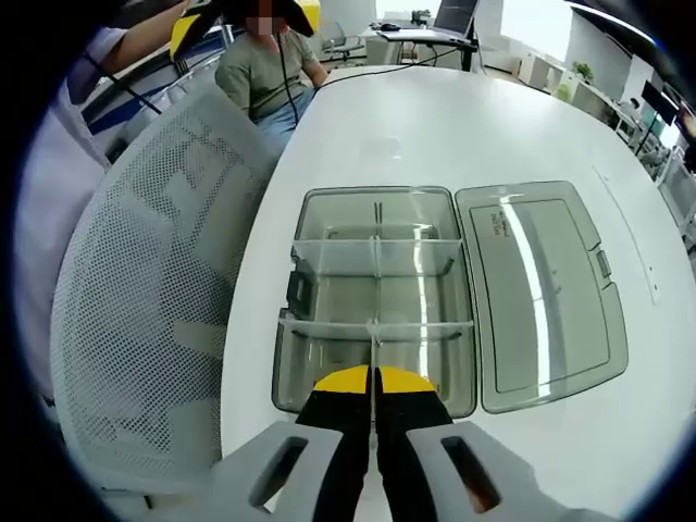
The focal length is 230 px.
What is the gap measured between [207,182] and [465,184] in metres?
0.297

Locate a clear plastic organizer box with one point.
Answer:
(326, 359)

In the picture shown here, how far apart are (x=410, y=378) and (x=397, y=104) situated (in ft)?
1.367

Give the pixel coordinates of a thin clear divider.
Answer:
[376, 350]

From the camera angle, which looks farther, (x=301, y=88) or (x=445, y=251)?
(x=301, y=88)

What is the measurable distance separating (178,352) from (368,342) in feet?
0.578

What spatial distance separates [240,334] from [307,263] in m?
0.090

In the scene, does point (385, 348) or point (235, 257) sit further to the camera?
point (235, 257)

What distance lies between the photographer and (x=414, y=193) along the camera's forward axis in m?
0.170

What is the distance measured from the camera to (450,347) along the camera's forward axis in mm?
151

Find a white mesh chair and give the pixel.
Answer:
[143,272]

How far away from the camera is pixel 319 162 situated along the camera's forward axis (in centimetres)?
26.6

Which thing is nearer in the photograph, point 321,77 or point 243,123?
point 243,123

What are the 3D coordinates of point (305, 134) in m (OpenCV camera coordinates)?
(-0.095, -0.203, 0.306)

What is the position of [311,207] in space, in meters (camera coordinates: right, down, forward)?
(-0.044, -0.046, 0.178)

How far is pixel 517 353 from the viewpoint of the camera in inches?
4.24

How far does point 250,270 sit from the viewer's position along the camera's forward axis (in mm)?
201

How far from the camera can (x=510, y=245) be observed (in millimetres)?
142

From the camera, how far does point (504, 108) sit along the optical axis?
13.35 inches

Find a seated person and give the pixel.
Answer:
[261, 65]

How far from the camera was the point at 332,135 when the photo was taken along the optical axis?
295mm

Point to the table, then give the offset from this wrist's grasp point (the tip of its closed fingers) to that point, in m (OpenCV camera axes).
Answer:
(434, 131), offset (0.090, -0.253, 0.158)
